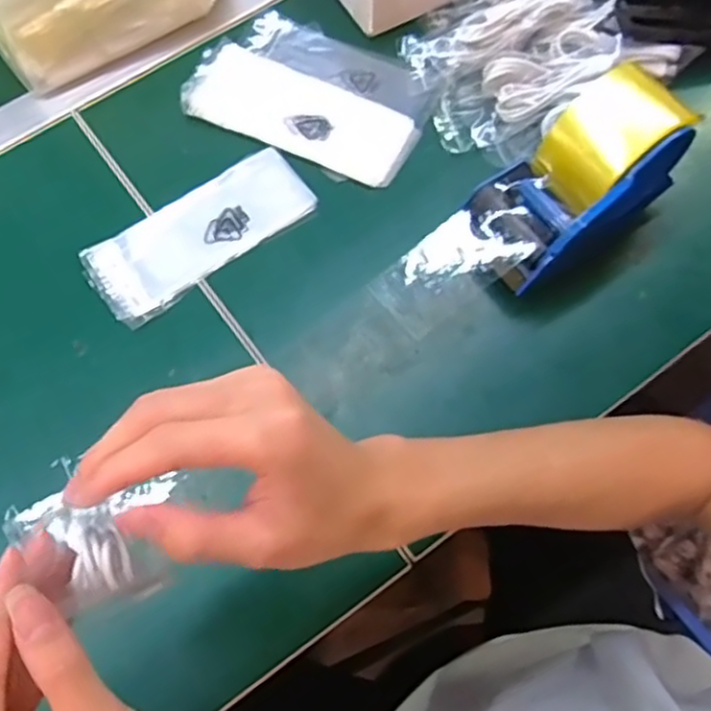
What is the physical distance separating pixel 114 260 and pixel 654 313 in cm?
39.7

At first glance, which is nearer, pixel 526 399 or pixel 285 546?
pixel 285 546

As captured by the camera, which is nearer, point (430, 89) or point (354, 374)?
point (354, 374)

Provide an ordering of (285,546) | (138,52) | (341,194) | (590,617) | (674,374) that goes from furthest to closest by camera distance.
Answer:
1. (674,374)
2. (590,617)
3. (138,52)
4. (341,194)
5. (285,546)

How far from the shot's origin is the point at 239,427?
260 mm

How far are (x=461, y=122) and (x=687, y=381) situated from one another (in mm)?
980

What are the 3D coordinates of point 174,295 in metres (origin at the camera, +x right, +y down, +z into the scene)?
(-0.133, -0.044, 0.509)

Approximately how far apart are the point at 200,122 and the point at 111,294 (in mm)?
163

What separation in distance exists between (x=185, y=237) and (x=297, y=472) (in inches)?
12.20

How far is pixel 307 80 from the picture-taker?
0.573m

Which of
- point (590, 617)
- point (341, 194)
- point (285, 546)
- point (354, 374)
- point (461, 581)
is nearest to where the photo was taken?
point (285, 546)

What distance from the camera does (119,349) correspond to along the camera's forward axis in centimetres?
49.8

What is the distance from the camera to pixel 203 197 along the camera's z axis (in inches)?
21.34

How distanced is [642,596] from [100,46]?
27.71 inches

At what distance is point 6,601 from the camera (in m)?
0.241

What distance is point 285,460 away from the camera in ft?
0.867

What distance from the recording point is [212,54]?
584 mm

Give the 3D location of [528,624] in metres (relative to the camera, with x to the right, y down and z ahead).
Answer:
(0.177, 0.276, 0.713)

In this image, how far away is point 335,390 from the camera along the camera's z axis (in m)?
0.479

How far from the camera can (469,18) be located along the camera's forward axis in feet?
1.893

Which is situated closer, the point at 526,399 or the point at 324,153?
the point at 526,399

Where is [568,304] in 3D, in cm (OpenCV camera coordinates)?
(15.0, -3.6, 50.1)

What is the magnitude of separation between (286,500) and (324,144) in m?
0.357
